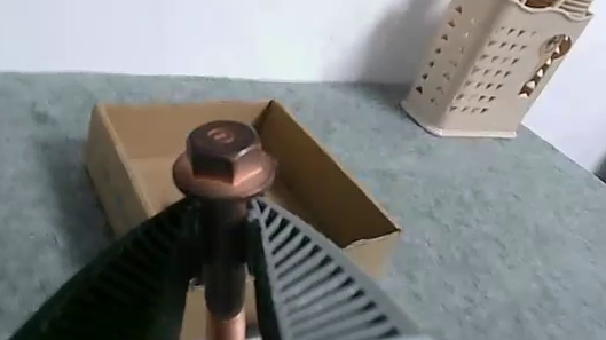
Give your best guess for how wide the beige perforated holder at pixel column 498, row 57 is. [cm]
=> 13.7 centimetres
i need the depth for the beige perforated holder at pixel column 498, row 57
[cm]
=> 53.4 centimetres
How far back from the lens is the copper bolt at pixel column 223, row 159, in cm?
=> 11.1 centimetres
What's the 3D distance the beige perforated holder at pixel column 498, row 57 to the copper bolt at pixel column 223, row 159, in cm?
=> 50.7 centimetres
